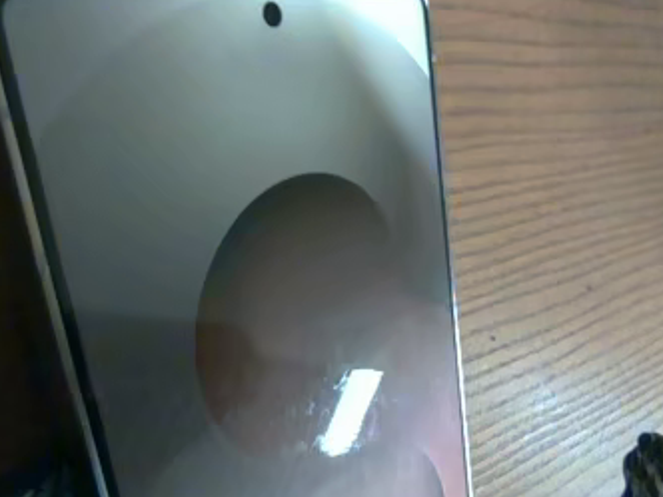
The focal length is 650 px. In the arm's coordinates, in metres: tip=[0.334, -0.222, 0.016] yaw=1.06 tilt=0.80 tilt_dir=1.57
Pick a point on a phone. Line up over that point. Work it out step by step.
Phone: at (216, 100)
Going straight down, the gripper lands at: (313, 446)
Error right in the picture: about -0.017 m
Error up in the picture: about 0.053 m
Picture right, in the arm's axes = (cos(yaw), sin(yaw)) = (cos(1.06), sin(1.06)) = (0.489, 0.872)
Picture up, in the arm's axes = (-sin(yaw), cos(yaw)) = (-0.872, 0.489)
Move = error right * picture right + error up * picture up = -0.017 * (0.489, 0.872) + 0.053 * (-0.872, 0.489) = (-0.055, 0.011) m
Target = tip + move = (0.334, -0.222) + (-0.055, 0.011) = (0.279, -0.211) m
Distance to move = sqrt((-0.055)^2 + 0.011^2) = 0.056 m
Lined up before moving (within 0.02 m)? 0.056 >= 0.02, so no
